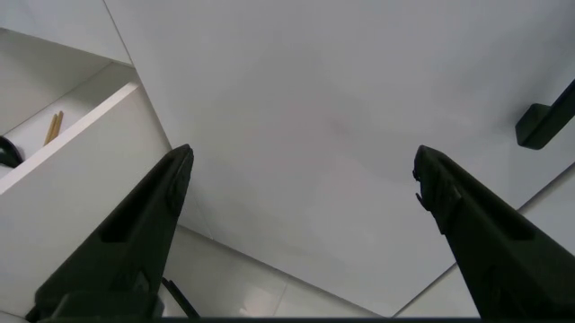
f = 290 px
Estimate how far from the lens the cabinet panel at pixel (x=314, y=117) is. 0.256 metres
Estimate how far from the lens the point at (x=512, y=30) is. 0.160 metres
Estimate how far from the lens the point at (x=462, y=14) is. 0.165 metres
